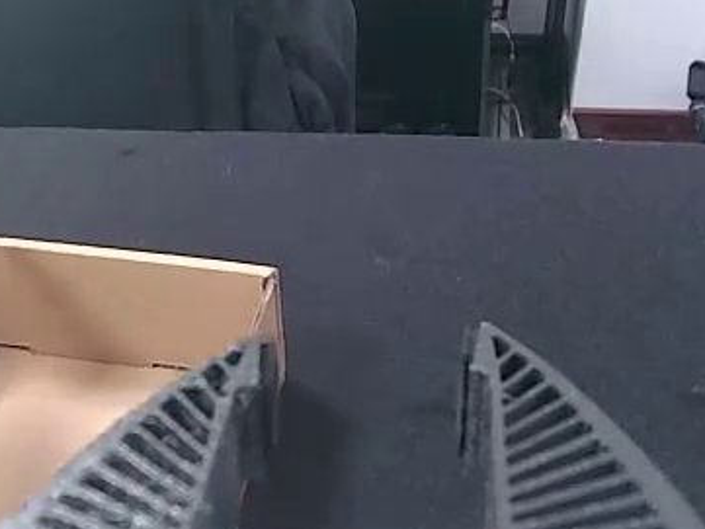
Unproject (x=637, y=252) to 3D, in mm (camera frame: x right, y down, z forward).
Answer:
(115, -5, 351)

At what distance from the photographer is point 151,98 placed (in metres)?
0.672

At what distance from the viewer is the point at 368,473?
27.9 cm

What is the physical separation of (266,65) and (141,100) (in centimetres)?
14.4

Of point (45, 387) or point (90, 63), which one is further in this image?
point (90, 63)

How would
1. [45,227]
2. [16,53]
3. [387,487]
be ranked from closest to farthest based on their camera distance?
[387,487]
[45,227]
[16,53]

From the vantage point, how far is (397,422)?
0.964ft

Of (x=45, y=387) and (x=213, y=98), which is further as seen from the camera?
(x=213, y=98)

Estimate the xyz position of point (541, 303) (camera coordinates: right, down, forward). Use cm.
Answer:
(7.2, 1.5, 33.2)

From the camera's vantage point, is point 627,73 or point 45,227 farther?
point 627,73

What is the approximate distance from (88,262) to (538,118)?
147.7cm

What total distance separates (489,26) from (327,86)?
2.412ft

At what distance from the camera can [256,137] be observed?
432mm

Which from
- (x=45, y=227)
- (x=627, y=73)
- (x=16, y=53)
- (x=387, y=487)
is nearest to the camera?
(x=387, y=487)

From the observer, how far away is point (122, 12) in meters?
0.624

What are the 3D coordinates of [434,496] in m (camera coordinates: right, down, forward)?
(0.025, 0.071, 0.272)

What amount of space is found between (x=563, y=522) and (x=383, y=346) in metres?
0.226

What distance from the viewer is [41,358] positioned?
327 millimetres

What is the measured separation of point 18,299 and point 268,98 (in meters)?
0.490

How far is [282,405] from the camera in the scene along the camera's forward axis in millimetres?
303

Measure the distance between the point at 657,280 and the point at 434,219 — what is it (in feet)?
0.309

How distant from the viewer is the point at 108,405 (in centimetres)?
30.7

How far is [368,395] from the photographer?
0.303m
